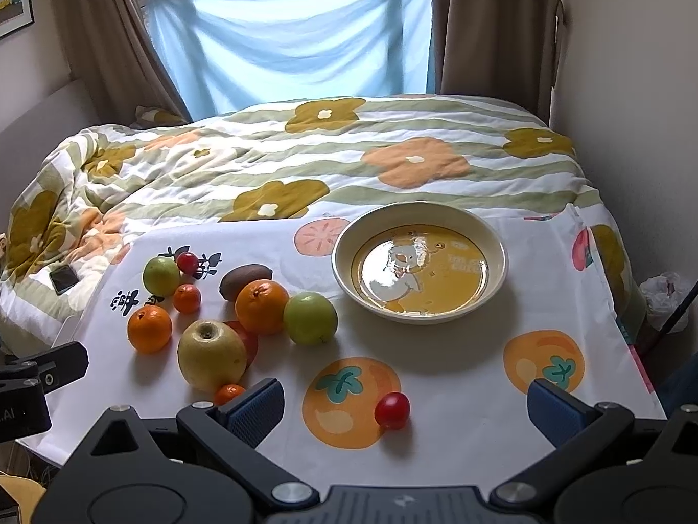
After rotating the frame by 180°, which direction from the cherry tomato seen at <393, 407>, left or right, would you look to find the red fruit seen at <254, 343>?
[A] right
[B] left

A

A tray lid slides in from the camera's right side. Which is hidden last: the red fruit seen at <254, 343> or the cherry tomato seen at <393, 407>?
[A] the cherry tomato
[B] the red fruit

B

